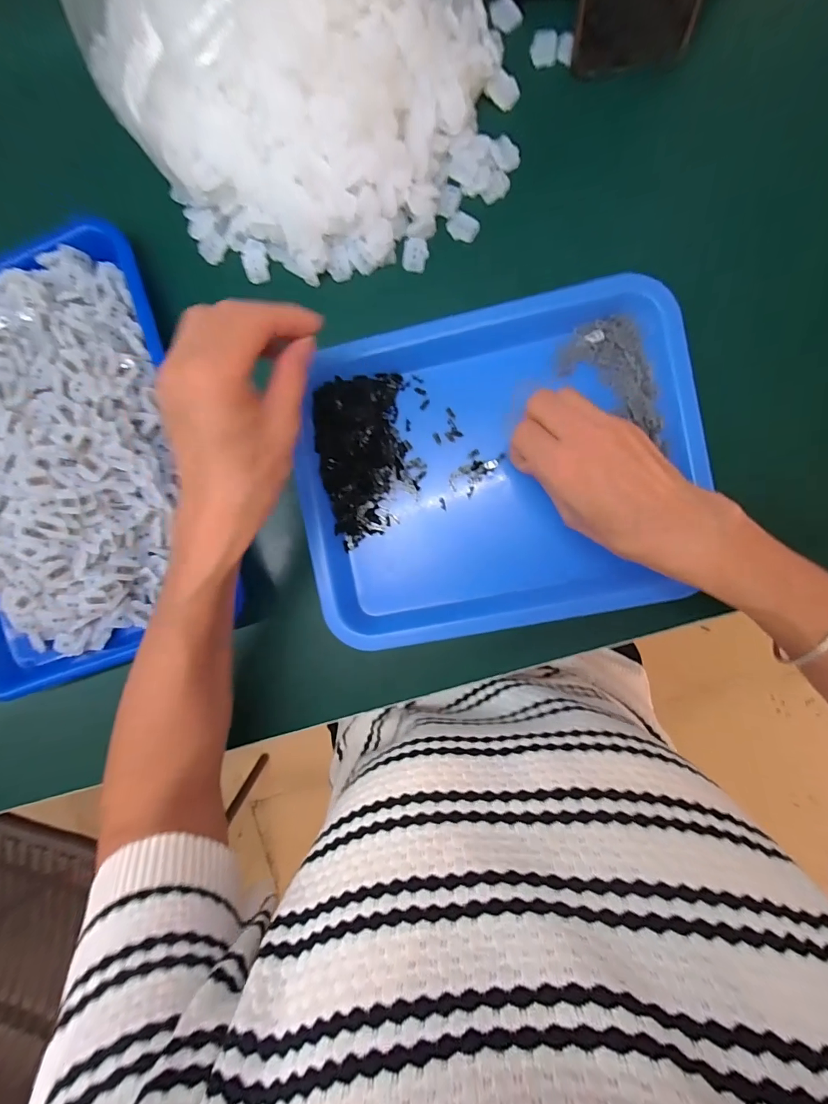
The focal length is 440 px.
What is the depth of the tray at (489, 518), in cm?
32.8
